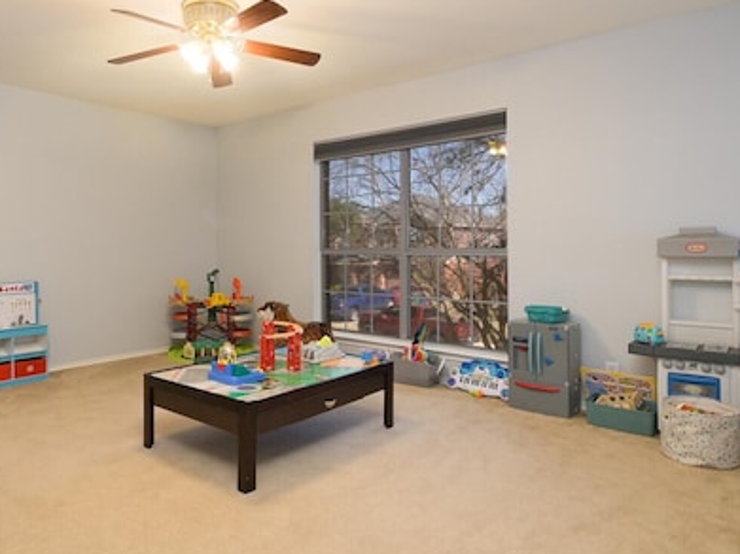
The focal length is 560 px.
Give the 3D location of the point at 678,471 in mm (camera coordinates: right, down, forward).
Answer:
(1479, 942, 3058)

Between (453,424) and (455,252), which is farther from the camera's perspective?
(455,252)

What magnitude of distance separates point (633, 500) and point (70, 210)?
4648 millimetres

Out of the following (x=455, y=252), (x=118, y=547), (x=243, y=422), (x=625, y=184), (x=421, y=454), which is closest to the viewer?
(x=118, y=547)

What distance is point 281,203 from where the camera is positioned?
5587mm

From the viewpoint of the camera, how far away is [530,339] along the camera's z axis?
395 centimetres

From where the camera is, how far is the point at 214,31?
276 cm

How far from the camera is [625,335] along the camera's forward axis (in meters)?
3.94

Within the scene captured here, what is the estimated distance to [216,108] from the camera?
5251 mm

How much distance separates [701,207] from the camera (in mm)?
3661

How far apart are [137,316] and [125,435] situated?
2455 millimetres

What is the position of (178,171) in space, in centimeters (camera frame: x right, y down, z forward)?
(-205, -114, 569)

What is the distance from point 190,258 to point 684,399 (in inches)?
177

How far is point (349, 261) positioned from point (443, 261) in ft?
3.21

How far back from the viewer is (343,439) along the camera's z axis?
325 cm

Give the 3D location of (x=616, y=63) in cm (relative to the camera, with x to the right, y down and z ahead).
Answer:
(158, -141, 384)

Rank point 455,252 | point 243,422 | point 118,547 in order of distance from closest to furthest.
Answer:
1. point 118,547
2. point 243,422
3. point 455,252

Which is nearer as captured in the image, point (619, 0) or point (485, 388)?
point (619, 0)

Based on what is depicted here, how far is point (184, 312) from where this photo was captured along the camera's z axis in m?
5.47

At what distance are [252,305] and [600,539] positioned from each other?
4.14 metres

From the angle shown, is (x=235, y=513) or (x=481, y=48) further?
(x=481, y=48)

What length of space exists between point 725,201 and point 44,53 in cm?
448

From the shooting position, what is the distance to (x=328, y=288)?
5518 mm
